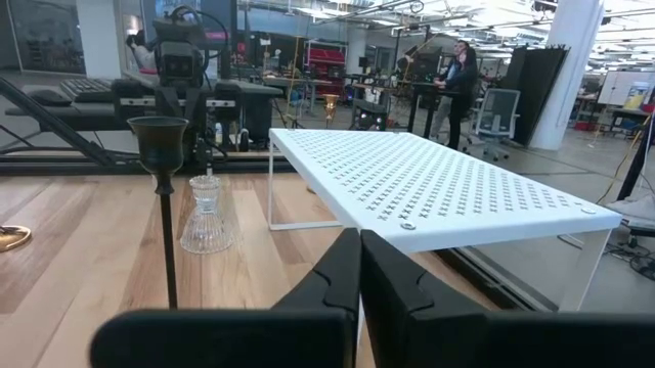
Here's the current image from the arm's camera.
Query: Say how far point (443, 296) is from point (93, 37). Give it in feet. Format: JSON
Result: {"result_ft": 14.6}
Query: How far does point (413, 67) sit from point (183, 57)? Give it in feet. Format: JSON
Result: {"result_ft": 11.6}
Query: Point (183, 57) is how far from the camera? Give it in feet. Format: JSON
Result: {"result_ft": 1.7}
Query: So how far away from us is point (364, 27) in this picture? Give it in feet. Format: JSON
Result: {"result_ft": 12.8}
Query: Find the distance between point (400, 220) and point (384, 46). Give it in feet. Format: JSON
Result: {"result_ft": 13.8}
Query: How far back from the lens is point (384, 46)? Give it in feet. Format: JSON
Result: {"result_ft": 13.1}
